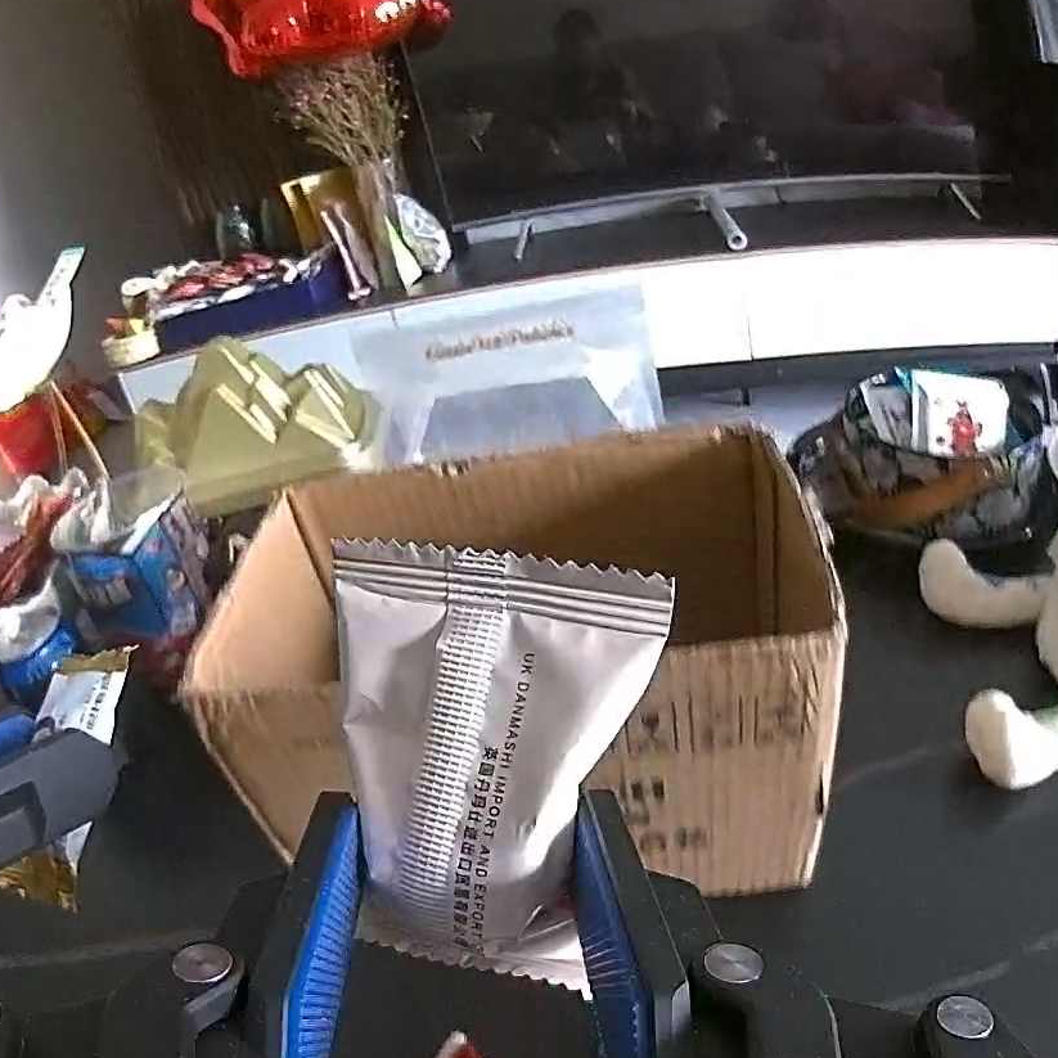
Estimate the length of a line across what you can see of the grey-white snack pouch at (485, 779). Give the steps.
Physical size ≈ 5.8 cm
Opposite edges: (470, 951), (505, 553)
Size in the image = √((505 - 470)² + (951 - 553)²) = 400 px
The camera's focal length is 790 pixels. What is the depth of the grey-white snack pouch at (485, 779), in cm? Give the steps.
Depth = focal length · physical size / size in the image = 790 · 5.8 / 400 = 11.5 cm
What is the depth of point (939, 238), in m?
1.121
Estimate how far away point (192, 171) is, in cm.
161.0
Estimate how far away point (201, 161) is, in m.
1.589
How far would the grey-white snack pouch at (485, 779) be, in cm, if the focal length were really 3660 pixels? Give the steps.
Depth = focal length · physical size / size in the image = 3660 · 5.8 / 400 = 53.1 cm
